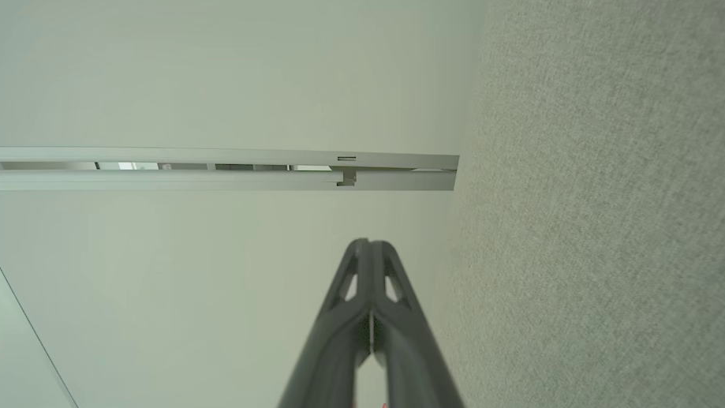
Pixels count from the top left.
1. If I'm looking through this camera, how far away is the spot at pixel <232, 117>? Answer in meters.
About 0.691 meters.
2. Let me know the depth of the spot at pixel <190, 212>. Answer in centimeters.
It's 73.9 centimeters away.
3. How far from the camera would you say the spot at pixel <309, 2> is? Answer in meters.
I'd say 0.624 meters.
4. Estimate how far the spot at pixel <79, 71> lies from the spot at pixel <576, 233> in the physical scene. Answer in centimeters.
Somewhere around 74.3 centimeters.
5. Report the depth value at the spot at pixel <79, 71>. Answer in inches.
Approximately 24.5 inches.
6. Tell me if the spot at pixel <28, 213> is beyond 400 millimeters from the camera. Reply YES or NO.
YES
